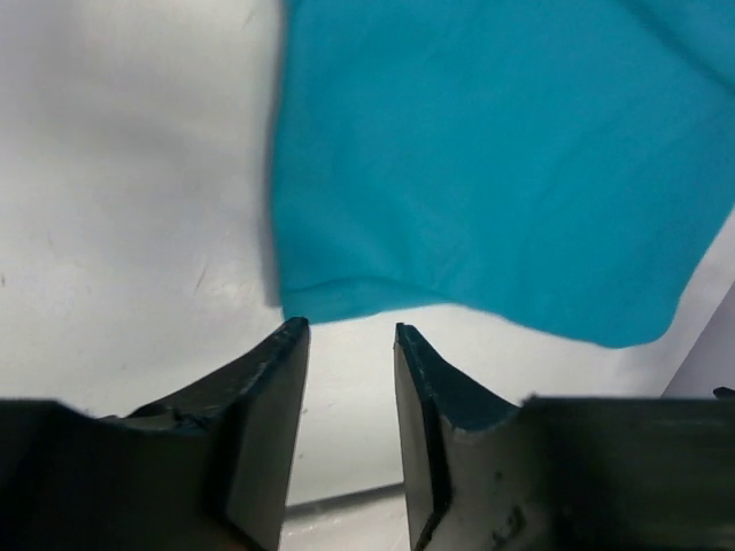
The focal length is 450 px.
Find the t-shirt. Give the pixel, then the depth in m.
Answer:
(495,149), 0.271 m

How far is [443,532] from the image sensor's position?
7.0 cm

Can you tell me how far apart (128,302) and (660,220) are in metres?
0.469

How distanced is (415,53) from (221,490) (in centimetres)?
20.8

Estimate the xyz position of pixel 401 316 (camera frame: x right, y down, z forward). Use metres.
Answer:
(0.022, 0.023, 0.291)

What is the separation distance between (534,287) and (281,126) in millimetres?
250

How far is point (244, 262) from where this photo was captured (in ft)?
0.700

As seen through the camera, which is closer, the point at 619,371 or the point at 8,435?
the point at 8,435

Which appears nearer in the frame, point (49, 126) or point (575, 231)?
point (49, 126)

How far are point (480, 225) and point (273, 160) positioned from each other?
0.482ft

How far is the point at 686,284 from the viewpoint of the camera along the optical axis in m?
0.558

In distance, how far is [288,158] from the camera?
202 mm

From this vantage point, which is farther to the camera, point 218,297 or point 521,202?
point 521,202

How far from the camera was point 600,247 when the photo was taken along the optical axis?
395mm

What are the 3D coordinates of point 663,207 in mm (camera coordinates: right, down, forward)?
(284, -70, 430)

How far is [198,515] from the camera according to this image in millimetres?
64

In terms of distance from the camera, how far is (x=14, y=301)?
16.8 centimetres

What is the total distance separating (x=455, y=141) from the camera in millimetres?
251
